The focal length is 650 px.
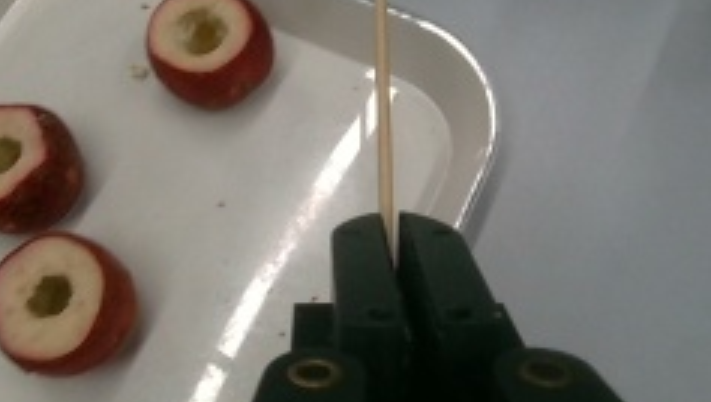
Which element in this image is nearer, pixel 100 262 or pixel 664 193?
pixel 100 262

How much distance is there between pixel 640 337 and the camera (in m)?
0.15

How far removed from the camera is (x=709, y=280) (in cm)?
15.9

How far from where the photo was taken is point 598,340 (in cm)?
15.3

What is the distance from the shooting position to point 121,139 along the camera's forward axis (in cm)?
16.9

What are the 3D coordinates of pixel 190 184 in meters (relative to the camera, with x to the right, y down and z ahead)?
(-0.042, -0.004, 0.164)

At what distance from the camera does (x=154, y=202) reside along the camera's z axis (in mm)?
162

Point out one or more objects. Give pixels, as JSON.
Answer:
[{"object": "thin wooden skewer", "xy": [382, 52]}]

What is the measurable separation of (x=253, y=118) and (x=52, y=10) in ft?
0.23

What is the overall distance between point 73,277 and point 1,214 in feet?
0.09

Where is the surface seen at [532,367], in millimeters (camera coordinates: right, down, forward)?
(19, 18, 71)

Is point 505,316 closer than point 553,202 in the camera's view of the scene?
Yes

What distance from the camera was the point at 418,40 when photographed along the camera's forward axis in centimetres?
16.7

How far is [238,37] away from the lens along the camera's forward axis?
0.16m

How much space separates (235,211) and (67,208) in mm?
41

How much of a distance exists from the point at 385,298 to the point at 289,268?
77 millimetres

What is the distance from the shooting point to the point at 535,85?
0.587 feet

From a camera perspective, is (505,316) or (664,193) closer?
(505,316)
